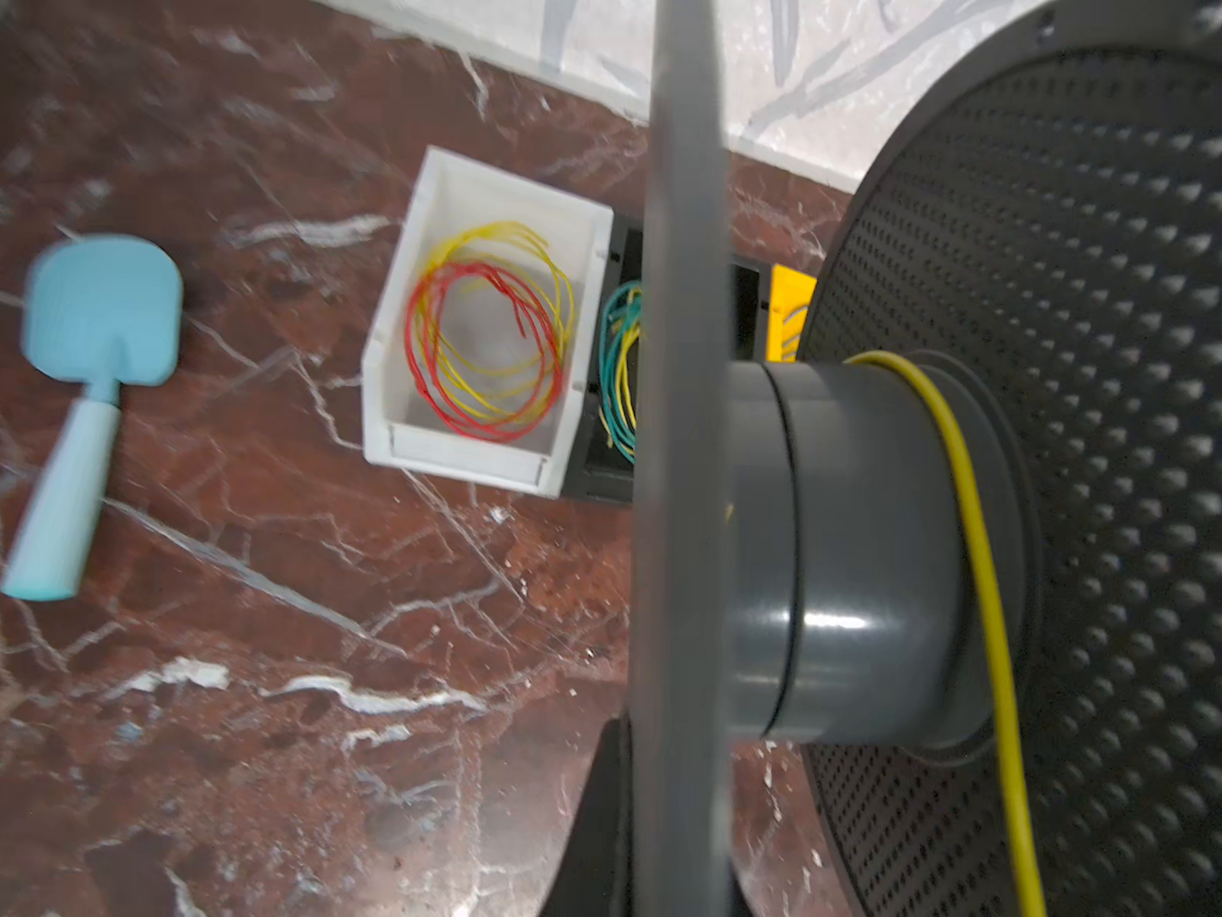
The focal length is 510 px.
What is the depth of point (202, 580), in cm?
30.4
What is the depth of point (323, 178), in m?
0.379
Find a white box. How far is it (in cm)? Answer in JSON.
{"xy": [464, 196], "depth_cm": 33.1}
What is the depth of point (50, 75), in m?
0.342
